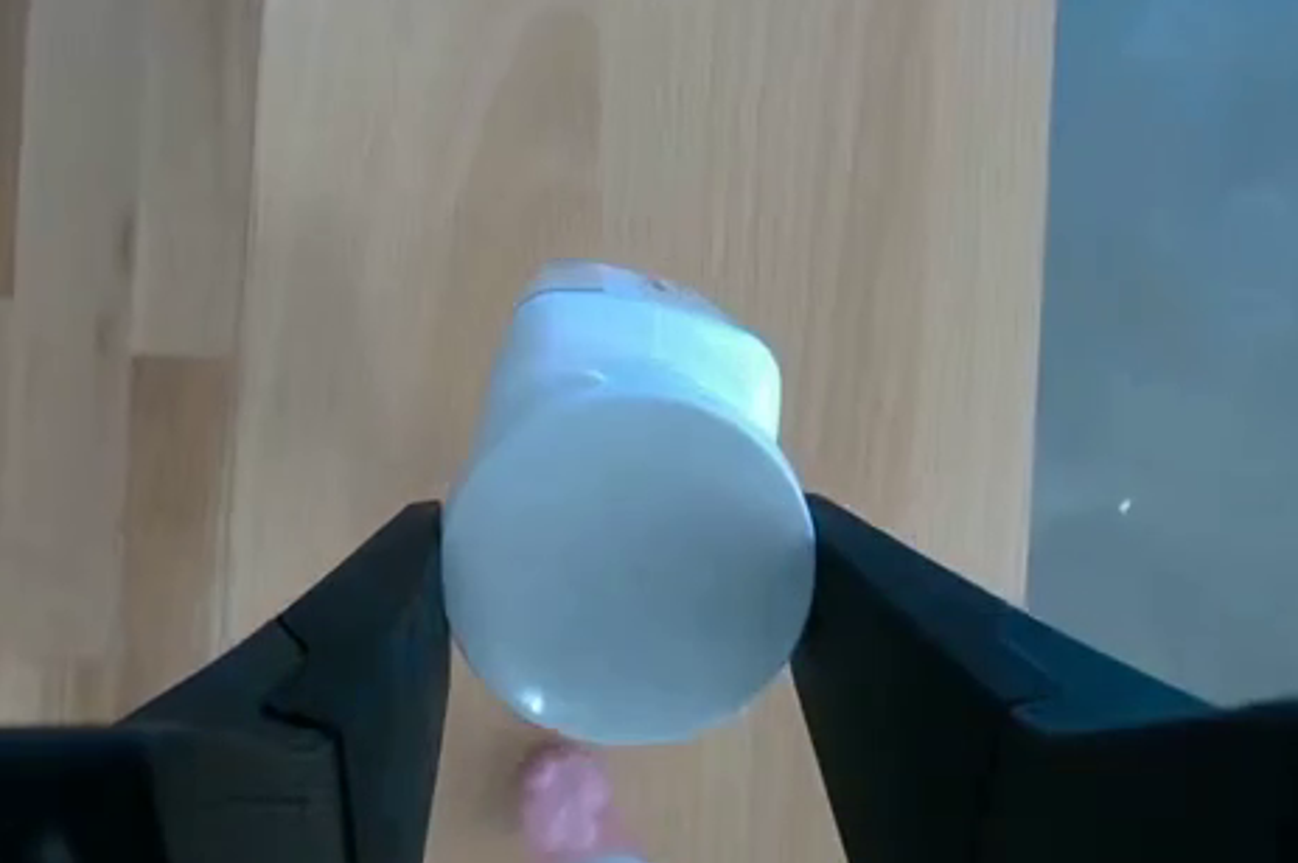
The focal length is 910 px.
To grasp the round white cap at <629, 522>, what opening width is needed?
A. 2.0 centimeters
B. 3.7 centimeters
B.
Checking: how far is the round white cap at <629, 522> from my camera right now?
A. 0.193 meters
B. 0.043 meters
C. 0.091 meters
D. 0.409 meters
C.
